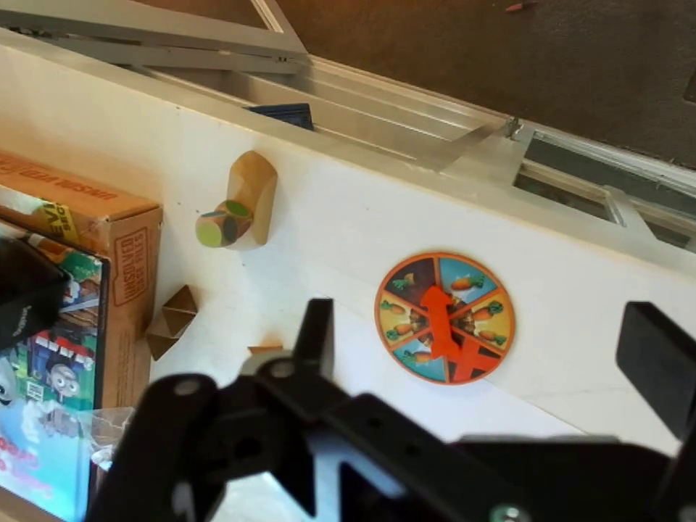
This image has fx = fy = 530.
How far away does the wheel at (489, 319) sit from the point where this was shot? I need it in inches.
13.6 in
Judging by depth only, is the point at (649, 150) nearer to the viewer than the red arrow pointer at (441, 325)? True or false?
False
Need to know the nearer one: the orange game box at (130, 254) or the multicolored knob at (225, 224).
The multicolored knob
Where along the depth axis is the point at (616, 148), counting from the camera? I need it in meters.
1.210 m
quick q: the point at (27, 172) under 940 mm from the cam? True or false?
True
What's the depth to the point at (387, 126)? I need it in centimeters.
99.7 cm
